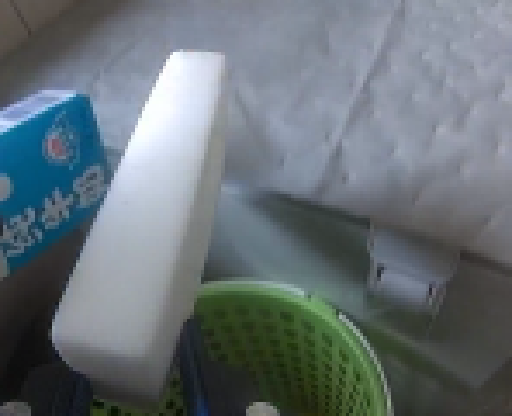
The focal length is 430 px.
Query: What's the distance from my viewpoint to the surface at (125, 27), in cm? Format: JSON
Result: {"value_cm": 35.5}
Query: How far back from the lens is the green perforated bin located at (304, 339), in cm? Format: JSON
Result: {"value_cm": 36.6}
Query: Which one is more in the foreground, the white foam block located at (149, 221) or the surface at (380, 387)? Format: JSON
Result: {"value": "white foam block located at (149, 221)"}
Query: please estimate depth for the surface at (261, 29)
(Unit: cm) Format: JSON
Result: {"value_cm": 29.2}
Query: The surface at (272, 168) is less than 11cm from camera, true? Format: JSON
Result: {"value": false}
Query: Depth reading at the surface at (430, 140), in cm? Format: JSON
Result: {"value_cm": 19.6}
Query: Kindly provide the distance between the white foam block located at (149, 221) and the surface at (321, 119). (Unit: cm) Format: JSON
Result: {"value_cm": 13.7}
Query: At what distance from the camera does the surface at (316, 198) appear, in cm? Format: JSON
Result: {"value_cm": 19.1}
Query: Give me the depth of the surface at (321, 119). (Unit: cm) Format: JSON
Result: {"value_cm": 21.7}
